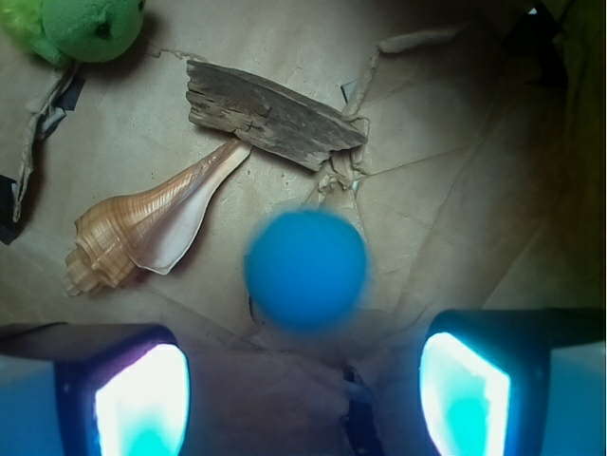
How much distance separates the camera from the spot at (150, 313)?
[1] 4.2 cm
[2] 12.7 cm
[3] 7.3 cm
2
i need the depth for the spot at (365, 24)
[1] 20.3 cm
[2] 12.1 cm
2
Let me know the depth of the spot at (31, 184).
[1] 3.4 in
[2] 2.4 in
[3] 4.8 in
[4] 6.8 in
3
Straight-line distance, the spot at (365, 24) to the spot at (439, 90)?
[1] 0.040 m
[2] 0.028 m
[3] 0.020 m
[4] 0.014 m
1
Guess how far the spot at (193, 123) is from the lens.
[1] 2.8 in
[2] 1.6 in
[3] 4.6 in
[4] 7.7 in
3
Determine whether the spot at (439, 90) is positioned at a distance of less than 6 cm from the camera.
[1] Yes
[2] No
2
